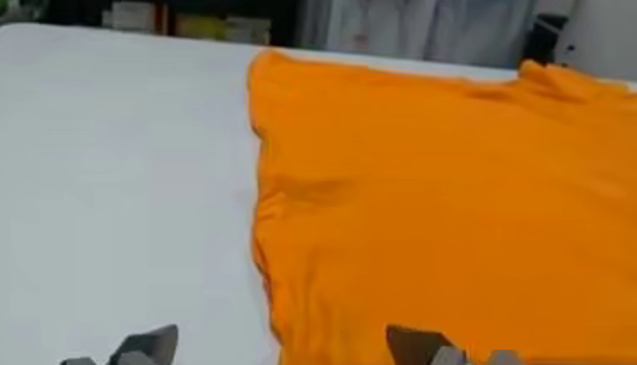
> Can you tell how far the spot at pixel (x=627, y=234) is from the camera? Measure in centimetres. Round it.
approx. 39 centimetres
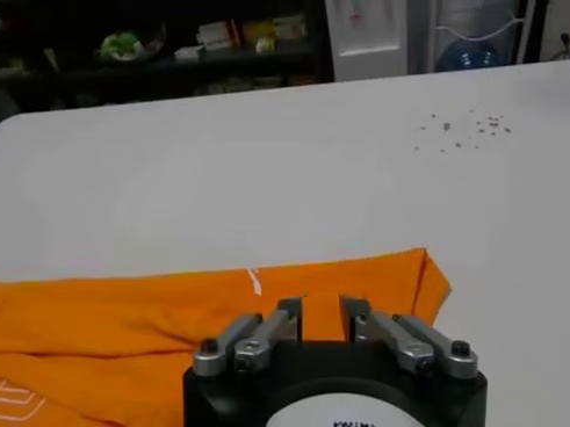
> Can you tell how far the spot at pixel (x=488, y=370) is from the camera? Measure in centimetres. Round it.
approx. 26 centimetres
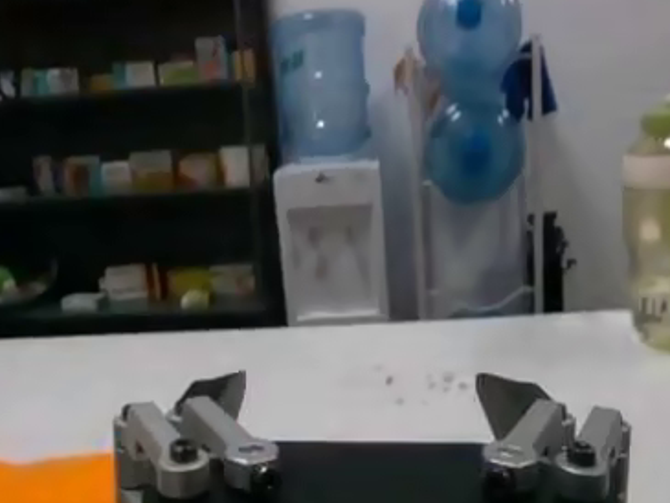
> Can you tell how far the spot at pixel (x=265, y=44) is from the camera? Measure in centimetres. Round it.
approx. 194 centimetres
